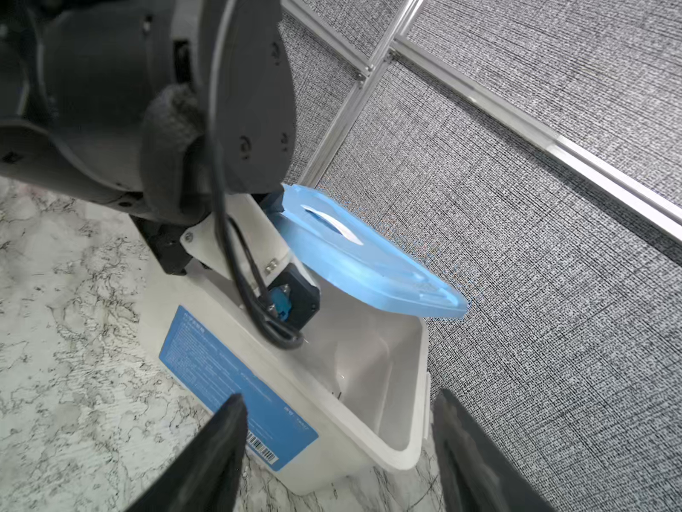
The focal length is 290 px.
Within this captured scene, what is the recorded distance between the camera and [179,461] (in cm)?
6.7

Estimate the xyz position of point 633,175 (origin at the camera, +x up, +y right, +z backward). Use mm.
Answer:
(116, 444, -439)

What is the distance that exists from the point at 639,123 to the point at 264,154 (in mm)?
605

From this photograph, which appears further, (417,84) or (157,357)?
(417,84)

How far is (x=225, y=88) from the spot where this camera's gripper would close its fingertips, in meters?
0.097

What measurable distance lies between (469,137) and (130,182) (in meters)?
0.659

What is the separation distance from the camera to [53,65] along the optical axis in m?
0.081

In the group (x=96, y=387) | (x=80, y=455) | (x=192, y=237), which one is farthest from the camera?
(x=96, y=387)

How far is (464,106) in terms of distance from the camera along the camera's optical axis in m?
0.626

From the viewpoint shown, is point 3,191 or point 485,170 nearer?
point 3,191

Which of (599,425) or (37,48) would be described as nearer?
(37,48)

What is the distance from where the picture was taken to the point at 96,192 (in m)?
0.126

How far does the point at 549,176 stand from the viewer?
51.3 cm

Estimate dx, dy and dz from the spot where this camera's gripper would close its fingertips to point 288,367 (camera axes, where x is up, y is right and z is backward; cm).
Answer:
(-3.9, -4.1, -14.6)

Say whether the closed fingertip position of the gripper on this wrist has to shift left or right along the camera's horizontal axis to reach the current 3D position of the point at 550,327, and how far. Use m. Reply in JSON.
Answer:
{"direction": "right", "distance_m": 0.364}

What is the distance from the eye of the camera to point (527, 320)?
52.9 cm

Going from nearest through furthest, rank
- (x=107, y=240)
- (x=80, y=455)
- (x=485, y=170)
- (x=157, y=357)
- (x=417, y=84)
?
(x=80, y=455), (x=157, y=357), (x=107, y=240), (x=485, y=170), (x=417, y=84)

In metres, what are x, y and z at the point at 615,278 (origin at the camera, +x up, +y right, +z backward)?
(-0.032, 0.423, -0.451)

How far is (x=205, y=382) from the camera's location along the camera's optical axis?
12.35 inches

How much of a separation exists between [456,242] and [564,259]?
18.9 centimetres

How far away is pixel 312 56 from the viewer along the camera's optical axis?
698mm

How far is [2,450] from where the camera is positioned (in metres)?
0.235

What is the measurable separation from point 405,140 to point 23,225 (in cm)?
72.3

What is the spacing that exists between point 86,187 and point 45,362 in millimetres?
282

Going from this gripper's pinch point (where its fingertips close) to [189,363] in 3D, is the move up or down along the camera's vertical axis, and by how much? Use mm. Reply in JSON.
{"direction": "down", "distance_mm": 62}

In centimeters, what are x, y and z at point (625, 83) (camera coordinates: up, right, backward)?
(25.4, 44.8, -44.8)

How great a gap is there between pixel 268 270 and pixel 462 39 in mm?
723
